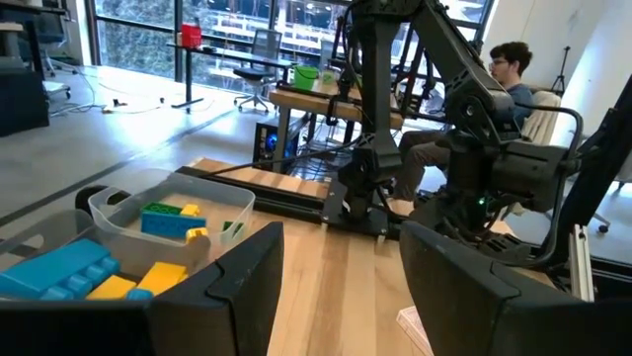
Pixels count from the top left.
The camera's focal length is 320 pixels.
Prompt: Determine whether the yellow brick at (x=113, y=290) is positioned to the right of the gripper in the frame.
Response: No

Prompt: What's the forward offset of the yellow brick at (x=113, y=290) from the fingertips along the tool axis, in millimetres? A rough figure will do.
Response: 184 mm

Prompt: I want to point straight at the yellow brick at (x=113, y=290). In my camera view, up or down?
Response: Down

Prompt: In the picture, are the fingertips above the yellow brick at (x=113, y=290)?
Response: Yes

